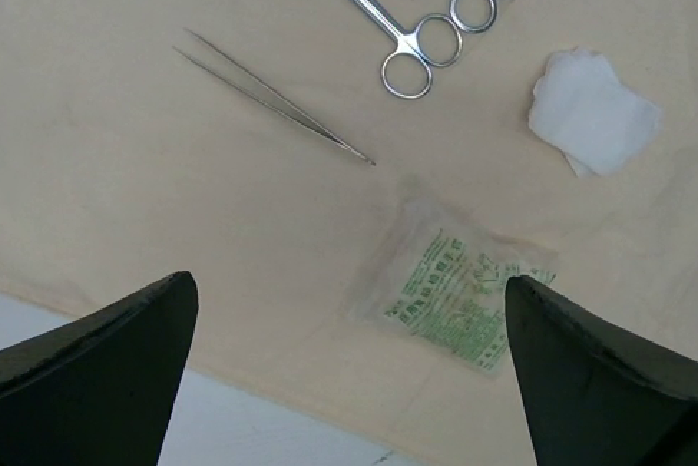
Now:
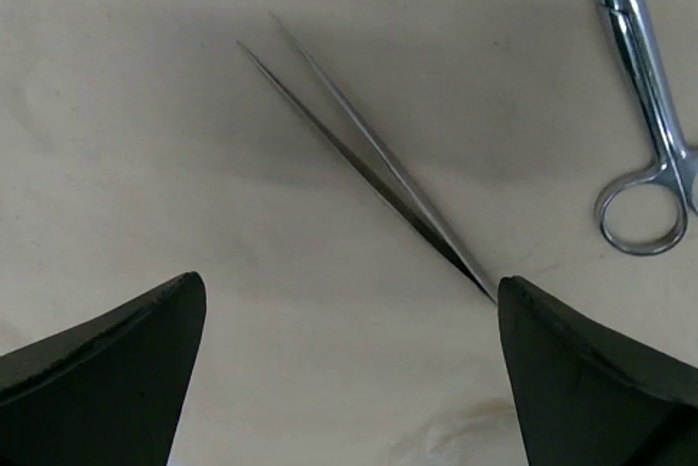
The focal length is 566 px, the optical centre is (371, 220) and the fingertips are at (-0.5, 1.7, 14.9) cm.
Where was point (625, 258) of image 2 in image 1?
[412, 103]
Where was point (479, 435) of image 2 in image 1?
[390, 262]
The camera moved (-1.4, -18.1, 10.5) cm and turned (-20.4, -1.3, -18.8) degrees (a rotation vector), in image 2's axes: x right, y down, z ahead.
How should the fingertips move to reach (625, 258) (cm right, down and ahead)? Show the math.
Match in image 1: (412, 103)
Lens distortion: small
Without the rotation = (412, 103) rotated by (20.4, 1.3, 18.8) degrees = (509, -105)
Shift in y = -105 - 258 = -363 px
Pixels from centre = -105 - 220 = -325 px
Depth = (focal length × move down - pixels from centre × move ahead) / shift = (566 × (-18.1) - (-325) × 10.5) / (-363) = (-10244.6 - (-3412.5)) / (-363) = -6832.1 / (-363) = 18.8 cm
Right of the camera = (x - centre x) × depth / focal length = (625 - 371) × 18.8 / 566 = 8.4 cm
Down from the camera = (y - centre y) × depth / focal length = (258 - 220) × 18.8 / 566 = 1.3 cm
Offset = (right, down, depth) - fingertips = (8.4, 1.3, 18.8) - (-0.5, 1.7, 14.9) = (8.9, -0.4, 3.9) cm
Between the fingers? no
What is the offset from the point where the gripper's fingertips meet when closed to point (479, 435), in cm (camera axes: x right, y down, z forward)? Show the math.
Match in image 1: (390, 262)
Lens distortion: small
Without the rotation = (390, 262) rotated by (20.4, 1.3, 18.8) degrees = (423, 66)
Shift in y = 66 - 435 = -369 px
Pixels from centre = 66 - 220 = -154 px
Depth = (focal length × move down - pixels from centre × move ahead) / shift = (566 × (-18.1) - (-154) × 10.5) / (-369) = (-10244.6 - (-1617)) / (-369) = -8627.6 / (-369) = 23.4 cm
Right of the camera = (x - centre x) × depth / focal length = (479 - 371) × 23.4 / 566 = 4.5 cm
Down from the camera = (y - centre y) × depth / focal length = (435 - 220) × 23.4 / 566 = 8.9 cm
Offset = (right, down, depth) - fingertips = (4.5, 8.9, 23.4) - (-0.5, 1.7, 14.9) = (5.0, 7.2, 8.5) cm
Between the fingers? no
